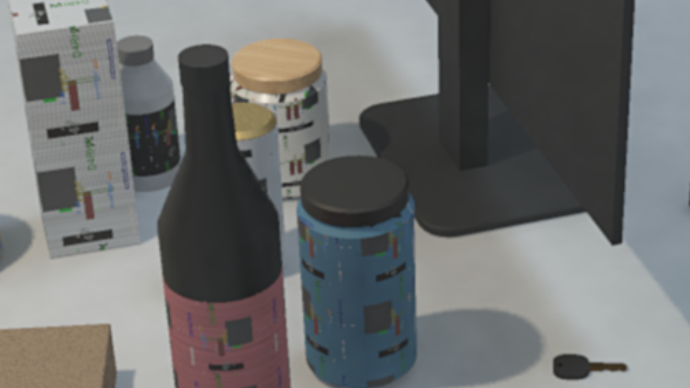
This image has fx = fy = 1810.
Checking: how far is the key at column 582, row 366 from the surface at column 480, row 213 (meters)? 0.21 m
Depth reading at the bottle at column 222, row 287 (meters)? 1.11 m
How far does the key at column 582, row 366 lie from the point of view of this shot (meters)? 1.28 m
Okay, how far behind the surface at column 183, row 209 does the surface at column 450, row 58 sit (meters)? 0.38 m
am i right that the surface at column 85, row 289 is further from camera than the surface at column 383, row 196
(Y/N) Y
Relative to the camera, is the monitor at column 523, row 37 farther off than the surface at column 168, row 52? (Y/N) N
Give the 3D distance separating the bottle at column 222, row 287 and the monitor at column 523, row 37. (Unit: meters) 0.38 m
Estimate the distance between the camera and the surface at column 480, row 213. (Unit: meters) 1.45 m
